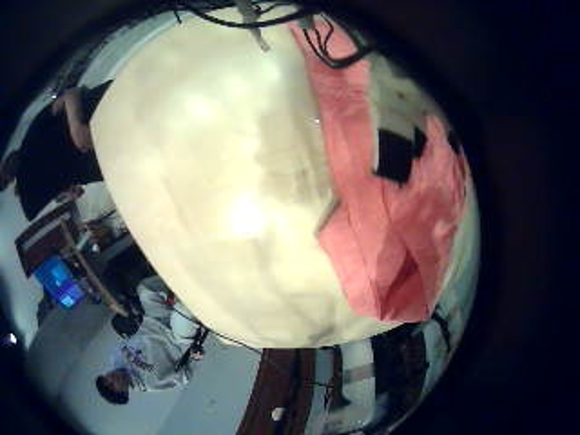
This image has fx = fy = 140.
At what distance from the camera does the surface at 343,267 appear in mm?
129
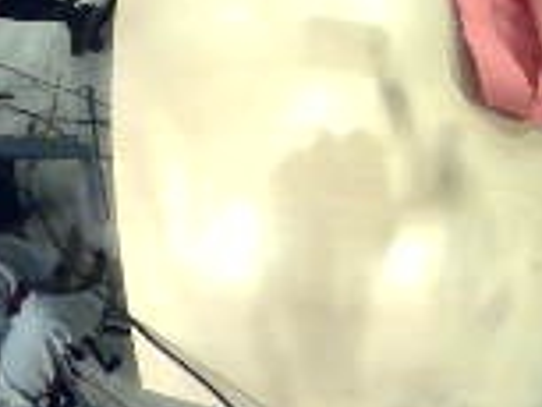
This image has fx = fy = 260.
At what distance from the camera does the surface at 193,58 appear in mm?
215
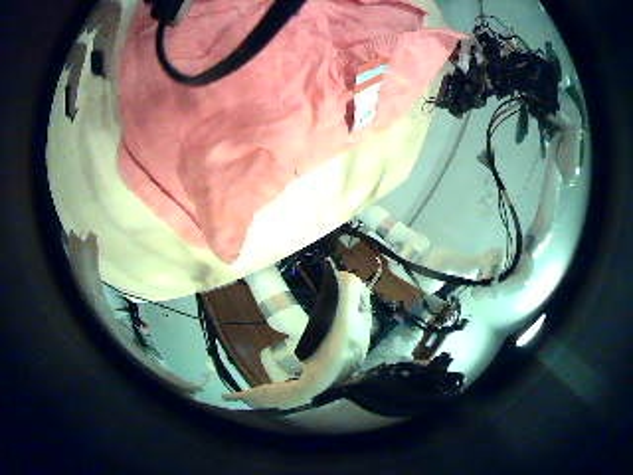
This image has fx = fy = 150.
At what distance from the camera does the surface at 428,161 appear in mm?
994
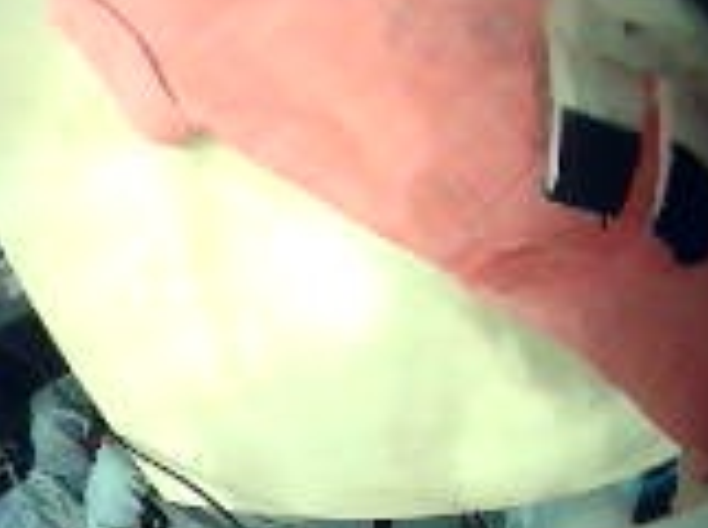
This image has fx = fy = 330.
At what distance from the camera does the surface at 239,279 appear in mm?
184
